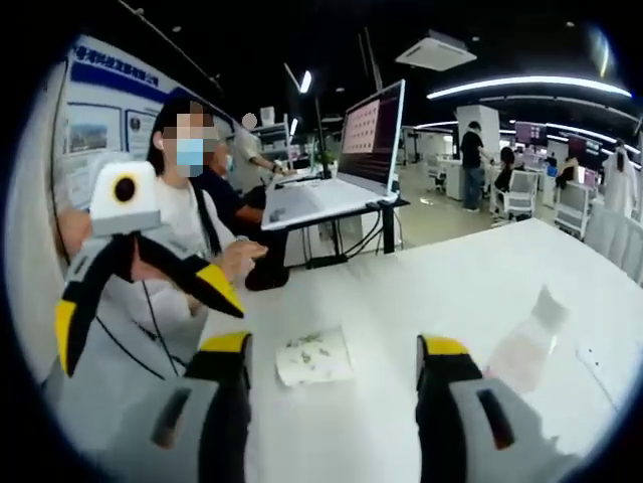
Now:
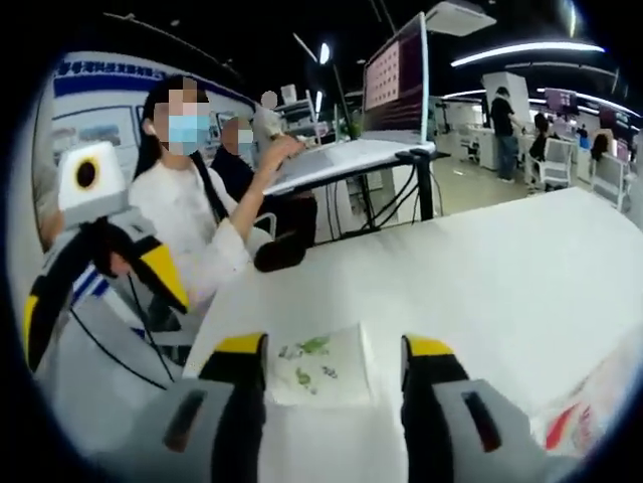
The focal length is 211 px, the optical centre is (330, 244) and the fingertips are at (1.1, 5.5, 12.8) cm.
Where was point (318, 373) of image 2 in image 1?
[316, 354]
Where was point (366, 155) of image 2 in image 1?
[340, 200]
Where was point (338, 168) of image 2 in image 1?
[319, 213]
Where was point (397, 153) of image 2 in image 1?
[366, 203]
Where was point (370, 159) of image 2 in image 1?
[344, 207]
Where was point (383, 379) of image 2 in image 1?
[358, 367]
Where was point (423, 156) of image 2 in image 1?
[387, 206]
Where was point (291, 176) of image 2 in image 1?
[283, 215]
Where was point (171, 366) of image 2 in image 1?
[177, 364]
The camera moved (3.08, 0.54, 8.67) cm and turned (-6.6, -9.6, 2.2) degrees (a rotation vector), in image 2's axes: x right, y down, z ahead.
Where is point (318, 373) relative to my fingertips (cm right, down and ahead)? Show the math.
Same point in image 1: (316, 354)
Lens distortion: significant, but it mostly cancels in the depth
With the camera's turn undone = (316, 354) rotated by (6.6, 9.6, -2.2) degrees = (355, 325)
Disparity in y = 325 - 373 = -48 px
Pixels from centre = 325 - 244 = 81 px
Depth = (focal length * move down - pixels from centre * move ahead) / disparity = (211 * 0.54 - 81 * 8.67) / (-48) = (113.94 - 702.27) / (-48) = -588.33 / (-48) = 12.3 cm
Right of the camera ≈ -0.9 cm
Down from the camera ≈ 8.8 cm
From the fingertips = (right, down, depth) - fingertips = (-0.9, 8.8, 12.3) - (1.1, 5.5, 12.8) = (-2.0, 3.3, -0.5) cm
Between the fingers? no
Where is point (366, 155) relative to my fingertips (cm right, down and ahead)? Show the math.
Same point in image 1: (340, 200)
Lens distortion: too large to triangulate
Estimated depth ≈ 28.7 cm
Right of the camera ≈ 5.2 cm
Down from the camera ≈ -13.0 cm
From the fingertips = (right, down, depth) - fingertips = (5.2, -13.0, 28.7) - (1.1, 5.5, 12.8) = (4.1, -18.5, 15.9) cm
Between the fingers? no
